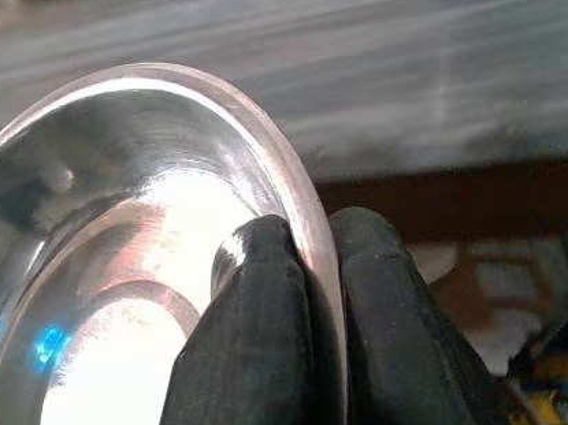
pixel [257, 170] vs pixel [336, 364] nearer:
Pixel [336, 364].
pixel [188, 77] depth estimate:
120 millimetres.
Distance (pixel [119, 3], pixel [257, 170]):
474 millimetres.
